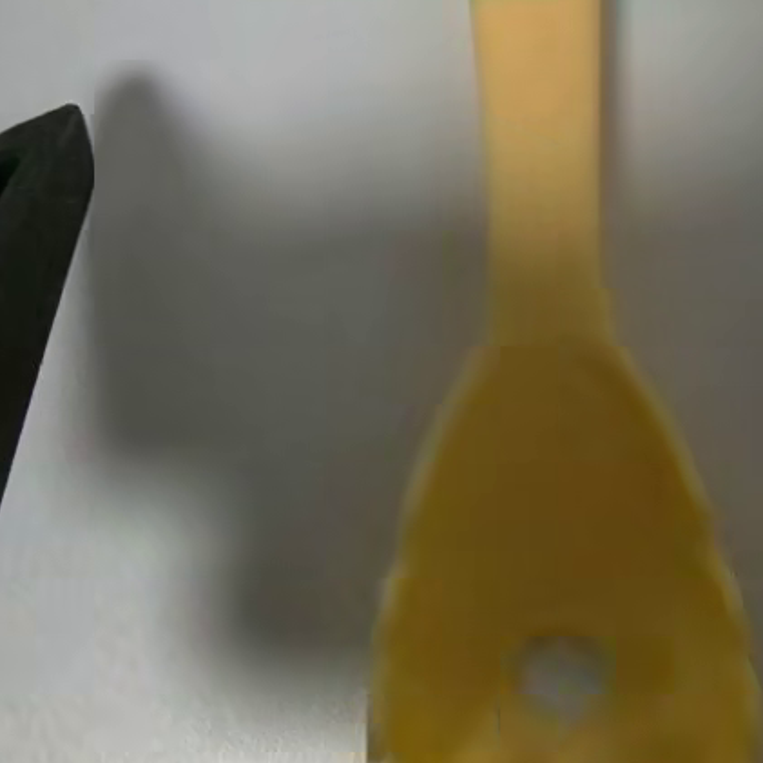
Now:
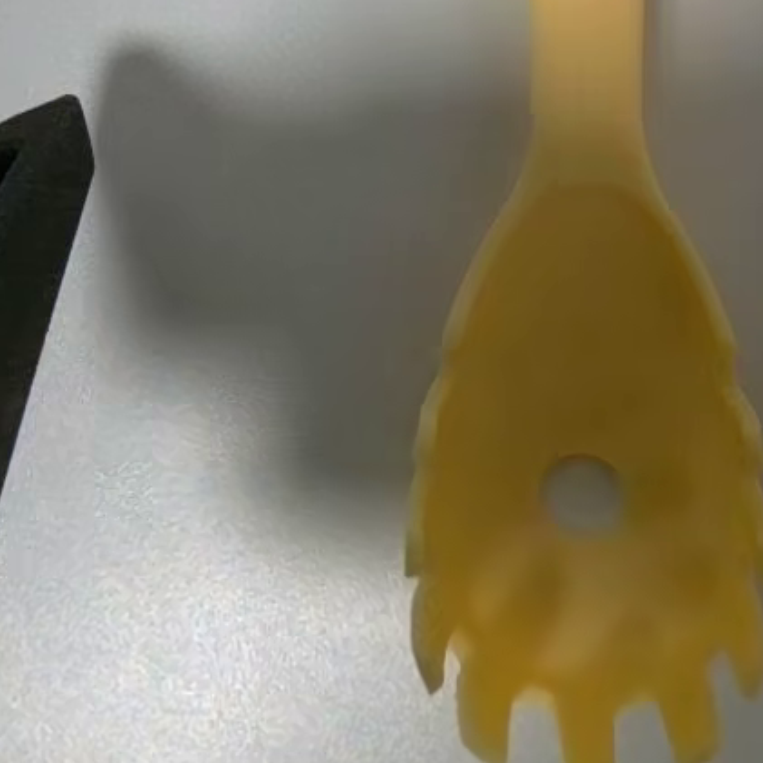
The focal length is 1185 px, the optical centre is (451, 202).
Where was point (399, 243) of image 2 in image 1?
[364, 382]
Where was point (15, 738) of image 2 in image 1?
out of view
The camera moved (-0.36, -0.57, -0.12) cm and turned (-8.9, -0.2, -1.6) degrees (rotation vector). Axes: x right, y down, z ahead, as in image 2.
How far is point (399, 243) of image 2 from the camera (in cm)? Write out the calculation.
In image 1: (364, 382)
Lens distortion: small
With the camera's turn undone = (364, 382) rotated by (8.9, 0.2, 1.6) degrees = (367, 194)
Shift in y = 194 - 243 = -49 px
Pixels from centre = 194 - 202 = -8 px
Depth = (focal length * move down - pixels from centre * move ahead) / shift = (1185 * (-0.57) - (-8) * (-0.12)) / (-49) = (-675.45 - 0.96) / (-49) = -676.41 / (-49) = 13.8 cm
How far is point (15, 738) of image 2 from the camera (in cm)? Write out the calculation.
In image 1: out of view, so can't triangulate
Depth by eye: about 13.7 cm
